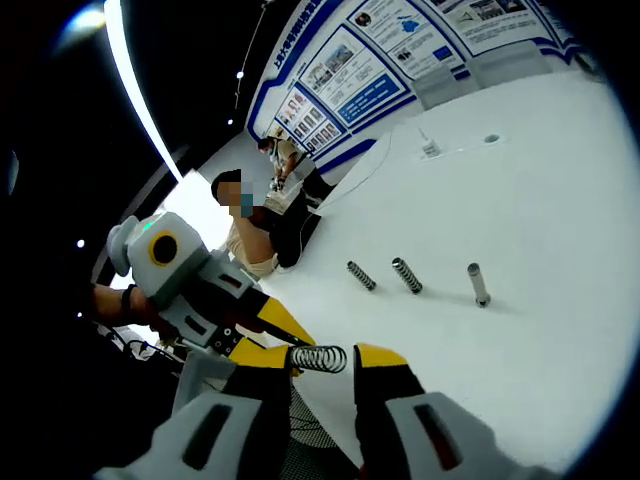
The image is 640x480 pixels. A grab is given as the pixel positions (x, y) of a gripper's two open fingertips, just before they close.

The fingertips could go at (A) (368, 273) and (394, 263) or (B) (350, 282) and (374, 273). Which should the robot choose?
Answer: B

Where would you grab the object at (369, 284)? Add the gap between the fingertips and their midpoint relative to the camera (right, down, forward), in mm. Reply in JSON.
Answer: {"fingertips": [[346, 289], [378, 263]], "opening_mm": 61, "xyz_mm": [56, 42, 305]}

